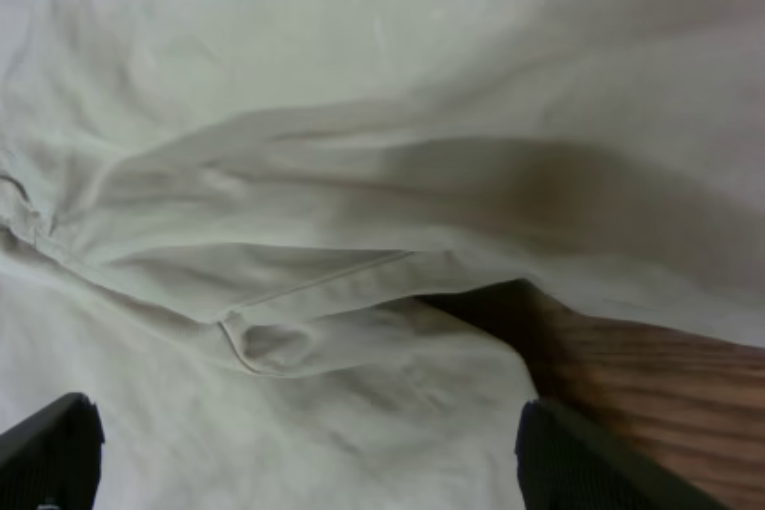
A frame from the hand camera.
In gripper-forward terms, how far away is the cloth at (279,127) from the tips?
12.7 cm
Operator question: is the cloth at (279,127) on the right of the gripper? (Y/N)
N
